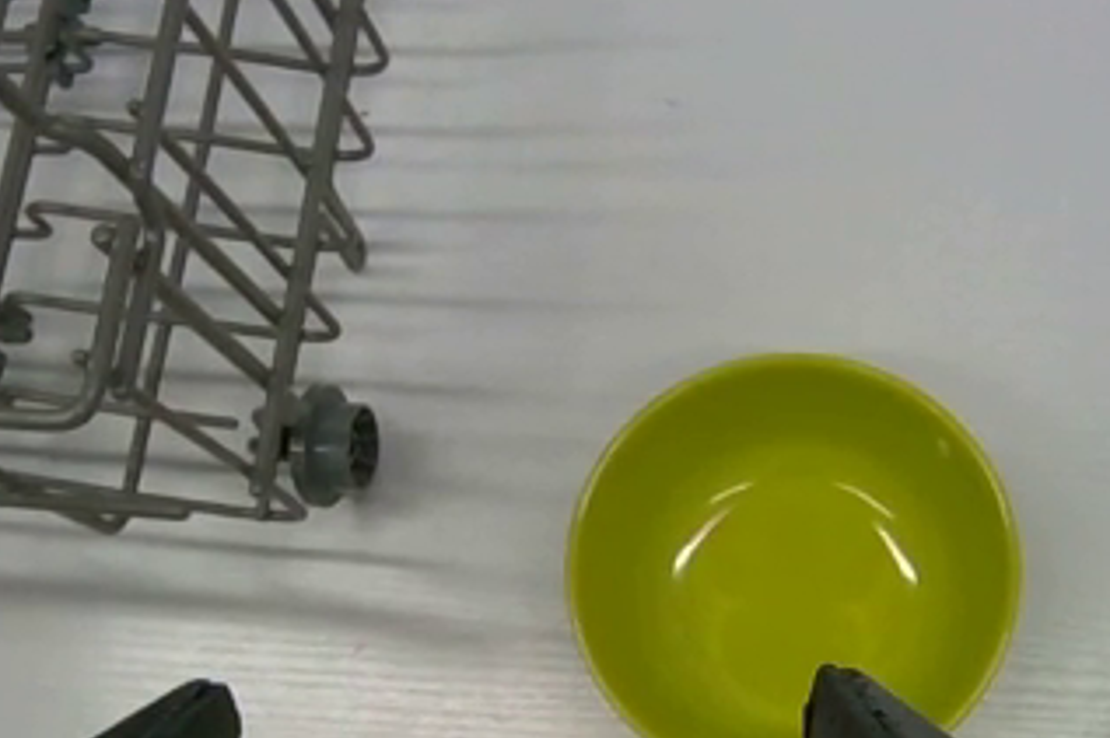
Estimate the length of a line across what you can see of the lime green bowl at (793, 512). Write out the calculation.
Actual size ≈ 11.3 cm
Edges: (582, 647), (994, 481)
Size in pixels = √((994 - 582)² + (647 - 481)²) = 444 px
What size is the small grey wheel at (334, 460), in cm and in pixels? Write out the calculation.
Actual size ≈ 3.3 cm
Edges: (334, 386), (334, 501)
Size in pixels = 501 - 386 = 115 px
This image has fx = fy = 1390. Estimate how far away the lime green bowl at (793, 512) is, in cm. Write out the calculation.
Depth = focal length × actual size / size in pixels = 1390 × 11.3 / 444 = 35.4 cm
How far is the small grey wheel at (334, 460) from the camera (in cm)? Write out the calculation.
Depth = focal length × actual size / size in pixels = 1390 × 3.3 / 115 = 39.9 cm
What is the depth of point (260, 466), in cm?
38.7
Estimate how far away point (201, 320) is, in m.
0.348
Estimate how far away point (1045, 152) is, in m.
0.412
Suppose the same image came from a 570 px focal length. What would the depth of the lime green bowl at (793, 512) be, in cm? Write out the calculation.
Depth = focal length × actual size / size in pixels = 570 × 11.3 / 444 = 14.5 cm
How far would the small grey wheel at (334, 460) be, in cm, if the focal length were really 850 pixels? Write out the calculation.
Depth = focal length × actual size / size in pixels = 850 × 3.3 / 115 = 24.4 cm
